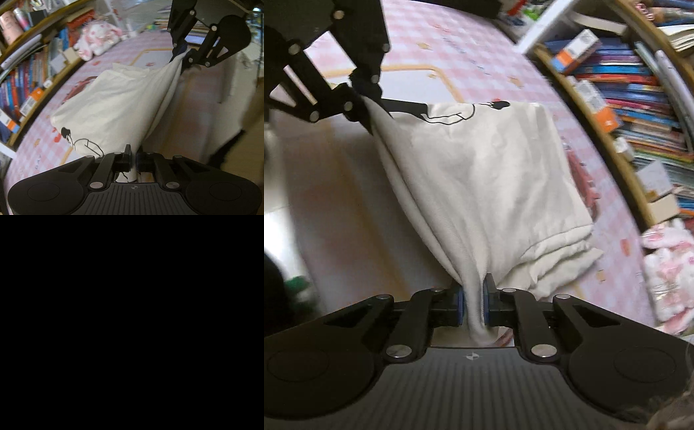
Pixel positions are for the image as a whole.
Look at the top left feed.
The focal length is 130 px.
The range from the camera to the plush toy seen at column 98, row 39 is 0.54m.
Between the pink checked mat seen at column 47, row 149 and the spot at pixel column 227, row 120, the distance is 0.43m.
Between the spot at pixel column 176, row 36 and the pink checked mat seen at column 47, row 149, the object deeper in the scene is the pink checked mat seen at column 47, row 149.
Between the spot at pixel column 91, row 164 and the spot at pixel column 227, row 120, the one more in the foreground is the spot at pixel column 91, row 164.
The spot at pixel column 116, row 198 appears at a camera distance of 0.05m.
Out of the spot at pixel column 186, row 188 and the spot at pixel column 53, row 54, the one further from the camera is the spot at pixel column 53, row 54.
